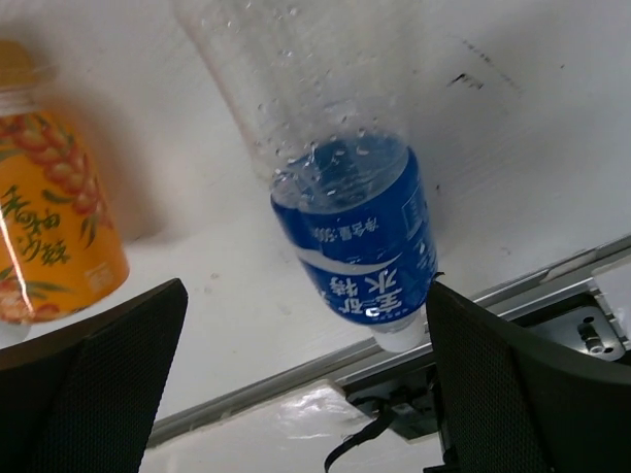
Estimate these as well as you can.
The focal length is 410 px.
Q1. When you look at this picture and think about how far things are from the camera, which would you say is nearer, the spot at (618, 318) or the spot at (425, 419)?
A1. the spot at (618, 318)

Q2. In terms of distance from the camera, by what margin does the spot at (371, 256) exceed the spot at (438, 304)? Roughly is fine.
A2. about 25 mm

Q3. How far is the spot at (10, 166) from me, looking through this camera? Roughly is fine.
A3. about 161 mm

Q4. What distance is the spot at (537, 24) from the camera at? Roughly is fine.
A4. about 160 mm

